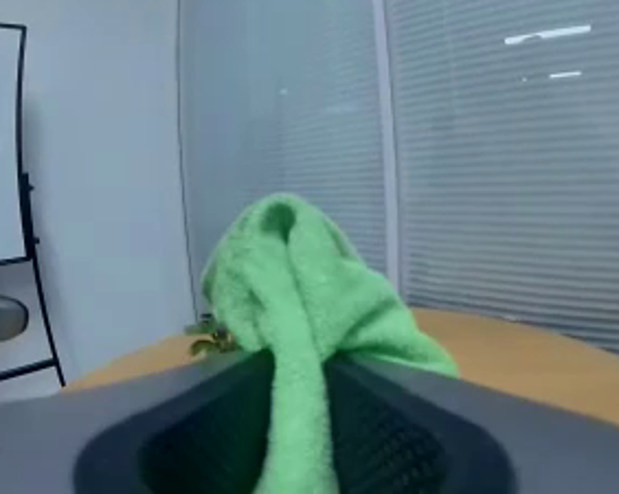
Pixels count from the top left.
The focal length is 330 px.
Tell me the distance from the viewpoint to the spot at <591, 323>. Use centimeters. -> approximately 57.5cm
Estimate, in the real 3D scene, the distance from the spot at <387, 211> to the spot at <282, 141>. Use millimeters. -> approximately 430mm
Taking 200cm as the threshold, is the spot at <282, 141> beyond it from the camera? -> no
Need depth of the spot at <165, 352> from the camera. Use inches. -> approximately 24.8in
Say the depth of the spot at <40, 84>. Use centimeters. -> approximately 109.8cm
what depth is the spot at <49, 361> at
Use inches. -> approximately 45.2in
